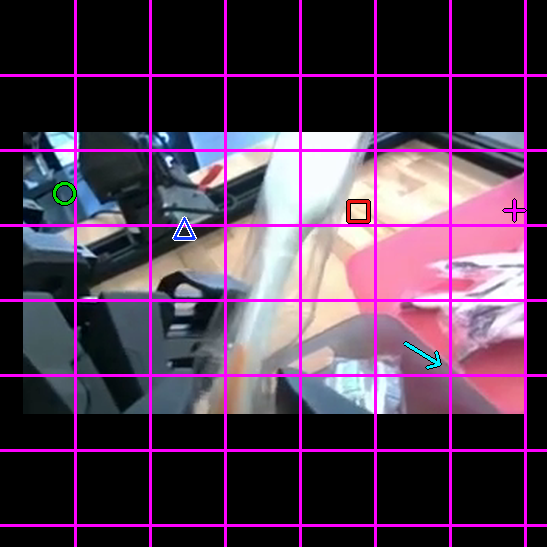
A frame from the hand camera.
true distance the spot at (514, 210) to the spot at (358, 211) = 16.7 centimetres
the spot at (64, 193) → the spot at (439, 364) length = 249.6 centimetres
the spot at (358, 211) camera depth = 59.8 centimetres
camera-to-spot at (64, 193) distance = 247.6 centimetres
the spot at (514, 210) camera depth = 47.5 centimetres
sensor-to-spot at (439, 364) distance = 31.5 centimetres
